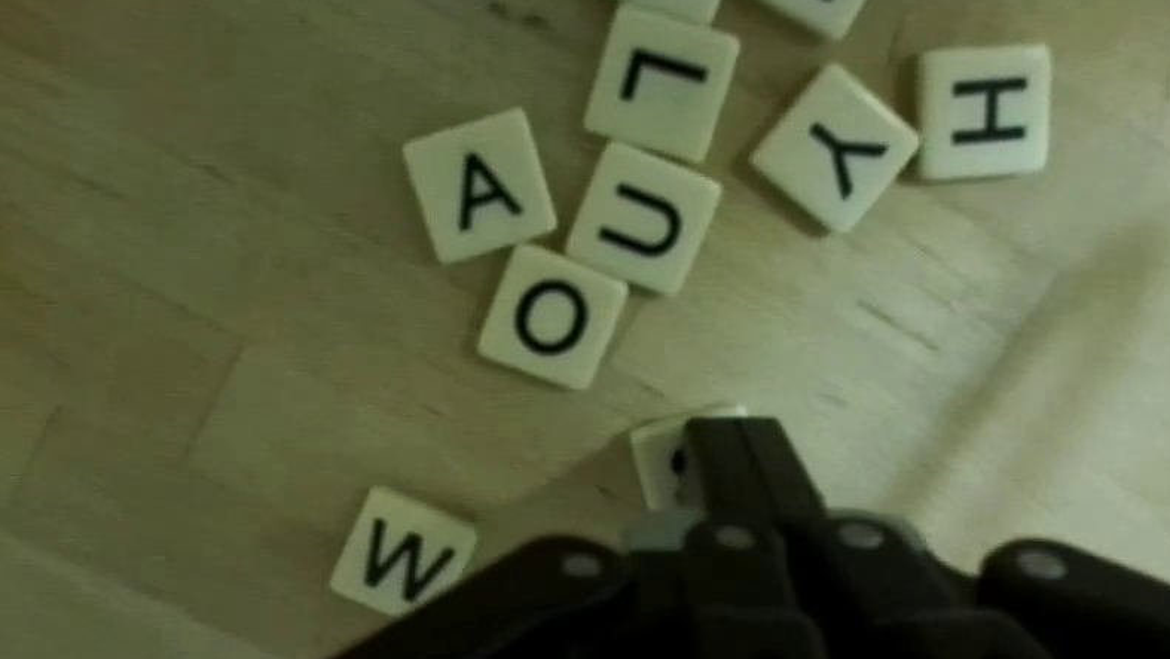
If the block @ [472, 164] had been mistakenly moved to exactly where the tile @ [836, 152] is, which way would it need to go back in the image, left or right?
Answer:
left
Which way should I push the tile @ [836, 152] to get it closer to the block @ [472, 164]: left or right, from the camera's view?
Answer:
left
